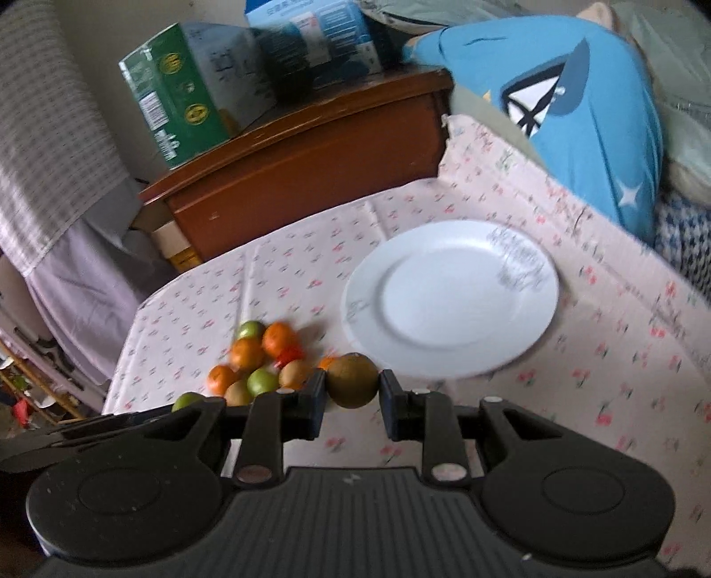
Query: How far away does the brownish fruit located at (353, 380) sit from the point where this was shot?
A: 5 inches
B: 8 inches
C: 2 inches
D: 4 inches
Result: A
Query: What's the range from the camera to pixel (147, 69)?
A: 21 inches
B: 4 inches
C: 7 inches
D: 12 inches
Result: D
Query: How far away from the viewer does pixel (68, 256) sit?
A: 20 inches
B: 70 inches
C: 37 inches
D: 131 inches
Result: A
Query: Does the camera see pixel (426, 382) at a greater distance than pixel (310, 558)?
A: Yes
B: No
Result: A
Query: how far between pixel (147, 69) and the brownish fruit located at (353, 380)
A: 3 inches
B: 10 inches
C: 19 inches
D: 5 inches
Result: C
